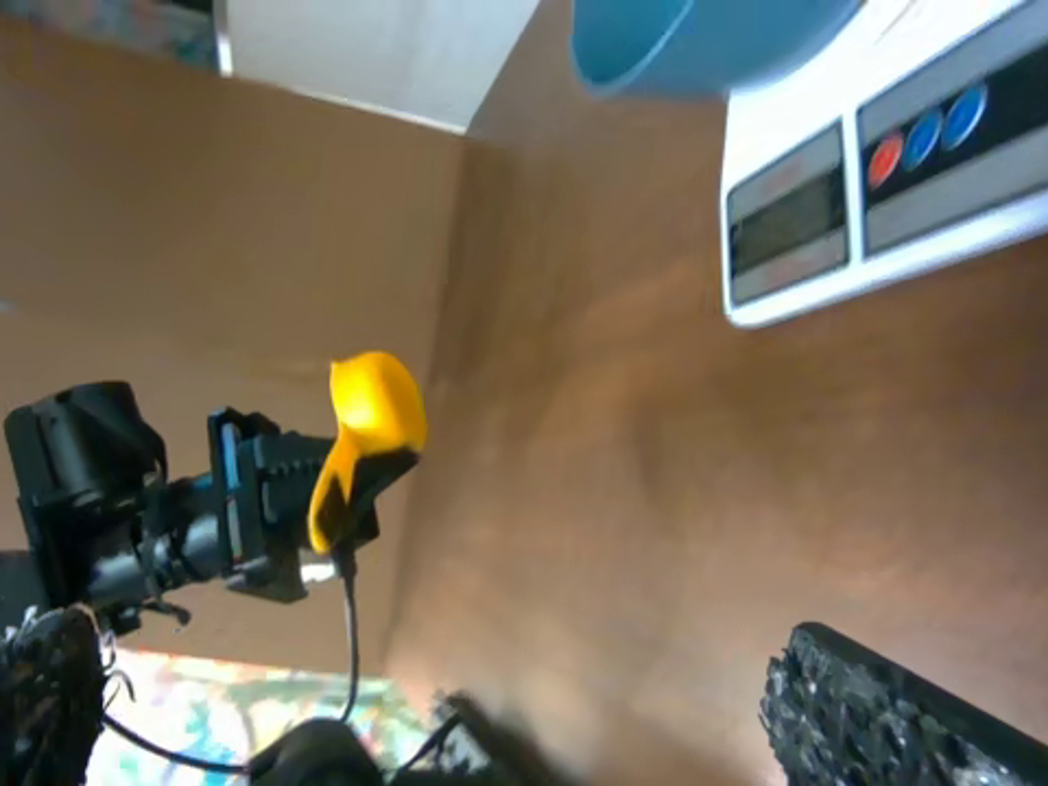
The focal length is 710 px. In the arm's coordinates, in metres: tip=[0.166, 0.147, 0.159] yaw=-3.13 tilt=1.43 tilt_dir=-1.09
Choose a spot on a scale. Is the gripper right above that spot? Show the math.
Scale: at (939, 143)
Where the gripper would land: right of the picture
Error right in the picture ≈ 0.017 m (measured in the arm's xy plane; from this camera angle, the point appears left of the landing spot)
Error up in the picture ≈ 0.167 m
Picture right, in the arm's axes = (cos(yaw), sin(yaw)) = (cos(-3.13), sin(-3.13)) = (-1.000, -0.012)
Picture up, in the arm's axes = (-sin(yaw), cos(yaw)) = (0.012, -1.000)
Move = error right × picture right + error up × picture up = 0.017 × (-1.000, -0.012) + 0.167 × (0.012, -1.000) = (-0.015, -0.167) m
Target = tip + move = (0.166, 0.147) + (-0.015, -0.167) = (0.151, -0.020) m
Distance to move = √((-0.015)² + (-0.167)²) = 0.168 m
Lined up (within 0.02 m)? 0.168 ≥ 0.02, so no
